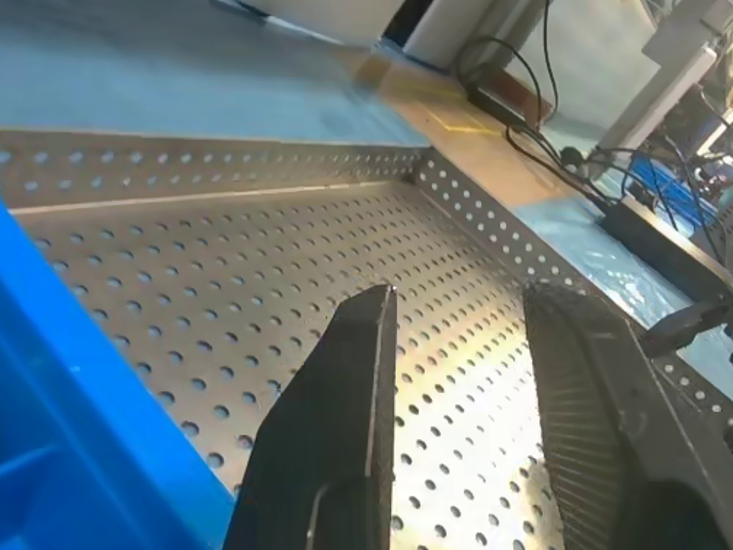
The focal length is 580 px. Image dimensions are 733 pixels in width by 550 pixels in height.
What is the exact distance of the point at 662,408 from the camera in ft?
0.207

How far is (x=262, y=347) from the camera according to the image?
0.250m

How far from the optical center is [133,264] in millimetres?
245

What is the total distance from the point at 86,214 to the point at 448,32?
883 millimetres

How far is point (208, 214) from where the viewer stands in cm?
30.4

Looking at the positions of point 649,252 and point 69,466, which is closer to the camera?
point 69,466

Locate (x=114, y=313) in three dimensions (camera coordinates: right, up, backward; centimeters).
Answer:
(-9.4, -1.4, -21.9)

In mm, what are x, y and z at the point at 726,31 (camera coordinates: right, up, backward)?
(578, 392, -860)

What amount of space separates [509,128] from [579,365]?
3.170ft

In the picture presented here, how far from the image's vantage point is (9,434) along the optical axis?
0.456ft

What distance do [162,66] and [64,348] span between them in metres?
0.336

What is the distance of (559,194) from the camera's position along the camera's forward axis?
815 mm

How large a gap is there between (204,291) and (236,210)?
8.0 centimetres

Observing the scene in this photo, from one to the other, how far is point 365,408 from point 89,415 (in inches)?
3.34

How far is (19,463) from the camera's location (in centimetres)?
12.6

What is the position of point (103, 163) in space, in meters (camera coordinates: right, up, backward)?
(-0.115, 0.049, -0.252)

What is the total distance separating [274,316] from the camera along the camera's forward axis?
27.1cm

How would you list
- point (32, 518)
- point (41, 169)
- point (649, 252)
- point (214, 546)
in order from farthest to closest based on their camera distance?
point (649, 252) → point (41, 169) → point (32, 518) → point (214, 546)

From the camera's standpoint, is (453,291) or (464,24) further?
(464,24)

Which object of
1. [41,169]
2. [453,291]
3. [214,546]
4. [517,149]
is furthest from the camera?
[517,149]

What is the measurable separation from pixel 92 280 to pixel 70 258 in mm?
13

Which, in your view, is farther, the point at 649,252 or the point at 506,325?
the point at 649,252

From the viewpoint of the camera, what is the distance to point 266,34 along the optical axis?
0.635 meters
